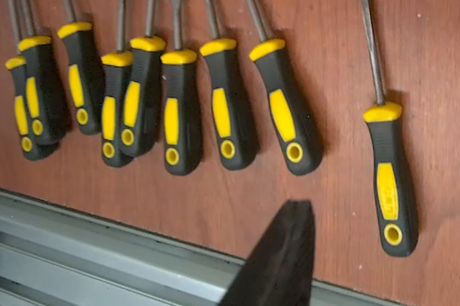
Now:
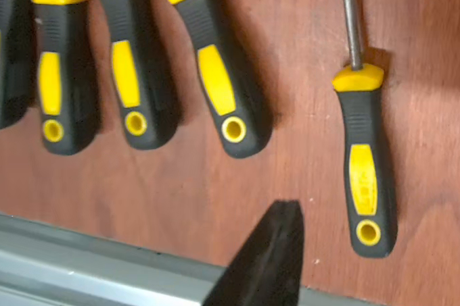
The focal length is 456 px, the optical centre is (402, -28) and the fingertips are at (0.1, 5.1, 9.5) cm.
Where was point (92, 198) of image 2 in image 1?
[195, 213]
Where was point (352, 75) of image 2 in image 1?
[377, 110]
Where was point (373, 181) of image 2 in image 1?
[395, 192]
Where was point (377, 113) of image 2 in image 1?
[398, 139]
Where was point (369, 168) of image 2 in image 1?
[391, 181]
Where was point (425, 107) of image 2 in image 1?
[435, 136]
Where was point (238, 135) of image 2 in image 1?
[297, 156]
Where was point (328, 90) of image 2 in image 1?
[362, 122]
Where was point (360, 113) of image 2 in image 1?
[384, 138]
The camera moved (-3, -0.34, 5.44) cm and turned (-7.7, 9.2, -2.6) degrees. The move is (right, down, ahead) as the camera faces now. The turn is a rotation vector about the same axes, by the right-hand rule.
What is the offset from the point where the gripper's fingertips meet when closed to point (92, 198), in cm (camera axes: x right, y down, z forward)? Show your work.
Same point in image 1: (195, 213)
Lens distortion: small, but non-square pixels can throw off triangulation
Depth by eye ≈ 19.0 cm
Right of the camera ≈ -12.9 cm
Down from the camera ≈ 8.8 cm
Offset = (right, down, depth) - fingertips = (-12.9, 8.8, 19.0) - (0.1, 5.1, 9.5) = (-13.0, 3.7, 9.5) cm
If I closed now, would that point be between the fingertips? no
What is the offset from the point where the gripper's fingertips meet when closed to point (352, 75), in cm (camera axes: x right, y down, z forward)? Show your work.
Same point in image 1: (377, 110)
Lens distortion: small
With the camera's turn undone = (377, 110) rotated by (7.7, -9.2, 2.6) degrees = (299, 45)
Shift in x = 299 - 352 = -53 px
Pixels from centre = 299 - 402 = -103 px
Depth = (focal length * move right - pixels from centre * move ahead) / shift = (456 * (-3) - (-103) * 5.44) / (-53) = (-1368 - (-560.32)) / (-53) = -807.68 / (-53) = 15.2 cm
Right of the camera ≈ -1.7 cm
Down from the camera ≈ 3.2 cm
Offset = (right, down, depth) - fingertips = (-1.7, 3.2, 15.2) - (0.1, 5.1, 9.5) = (-1.8, -1.9, 5.7) cm
If I closed now, would that point be between the fingertips? no
